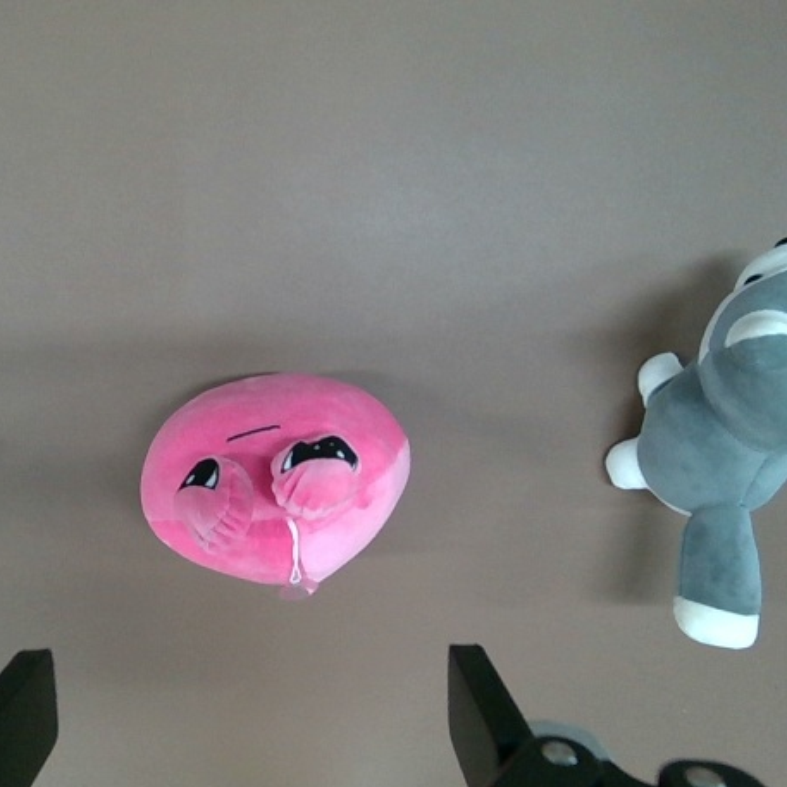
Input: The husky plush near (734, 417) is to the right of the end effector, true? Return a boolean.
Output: True
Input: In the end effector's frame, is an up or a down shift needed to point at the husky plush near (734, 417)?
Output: Up
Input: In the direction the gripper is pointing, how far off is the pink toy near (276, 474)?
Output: 21.0 centimeters
